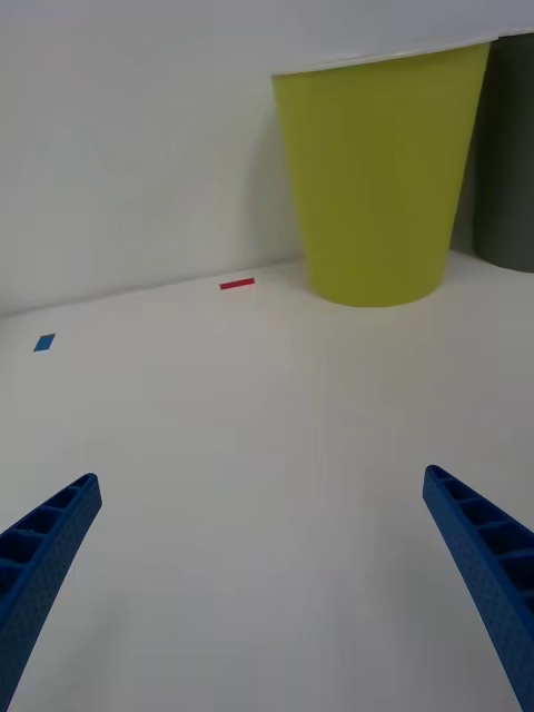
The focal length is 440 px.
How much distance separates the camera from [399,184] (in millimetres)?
397

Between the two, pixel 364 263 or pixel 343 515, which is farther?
pixel 364 263

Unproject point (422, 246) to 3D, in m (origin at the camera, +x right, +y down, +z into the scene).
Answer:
(0.159, -0.114, 0.443)

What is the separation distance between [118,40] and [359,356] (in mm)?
412

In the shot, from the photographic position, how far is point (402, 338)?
16.68 inches

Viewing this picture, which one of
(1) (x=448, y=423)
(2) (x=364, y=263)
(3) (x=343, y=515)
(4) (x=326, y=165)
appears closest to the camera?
(3) (x=343, y=515)

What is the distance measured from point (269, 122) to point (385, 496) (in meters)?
0.445

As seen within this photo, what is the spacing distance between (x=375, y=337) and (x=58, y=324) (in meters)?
0.395

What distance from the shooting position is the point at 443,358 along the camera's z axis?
388 mm

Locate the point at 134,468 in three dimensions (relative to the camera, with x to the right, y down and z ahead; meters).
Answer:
(-0.100, 0.084, 0.330)

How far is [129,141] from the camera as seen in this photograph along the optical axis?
506 mm

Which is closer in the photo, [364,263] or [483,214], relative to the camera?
[364,263]

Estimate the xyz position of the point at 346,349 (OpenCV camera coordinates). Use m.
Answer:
(0.078, -0.008, 0.421)

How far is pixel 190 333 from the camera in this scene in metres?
0.490

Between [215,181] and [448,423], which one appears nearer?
[448,423]

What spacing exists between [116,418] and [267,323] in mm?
191

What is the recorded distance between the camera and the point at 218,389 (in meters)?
0.396

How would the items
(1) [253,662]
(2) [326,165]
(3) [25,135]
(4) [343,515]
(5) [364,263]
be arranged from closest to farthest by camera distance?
(1) [253,662], (4) [343,515], (2) [326,165], (5) [364,263], (3) [25,135]

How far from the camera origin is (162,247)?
58.2cm

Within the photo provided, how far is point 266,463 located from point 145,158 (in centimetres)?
40.0

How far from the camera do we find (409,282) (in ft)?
1.520

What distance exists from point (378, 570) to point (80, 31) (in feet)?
1.825

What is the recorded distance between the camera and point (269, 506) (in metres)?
0.285
